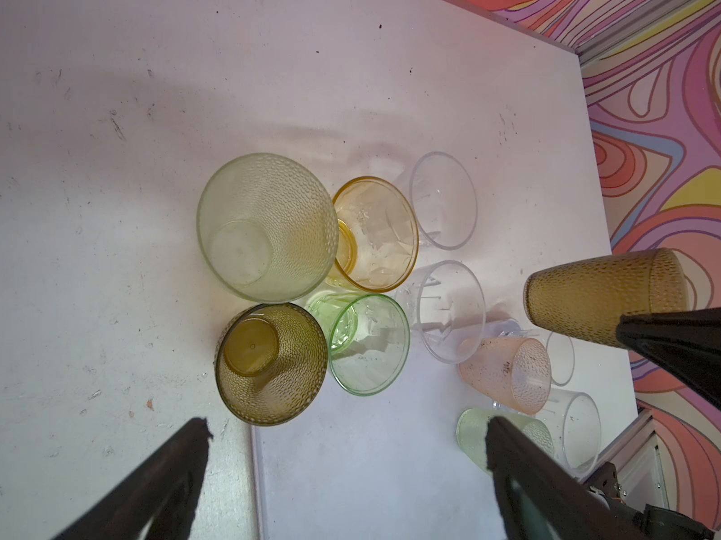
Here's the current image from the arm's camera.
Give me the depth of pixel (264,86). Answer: 11.1 inches
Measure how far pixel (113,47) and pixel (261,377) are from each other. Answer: 10.7 inches
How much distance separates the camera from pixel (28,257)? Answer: 7.4 inches
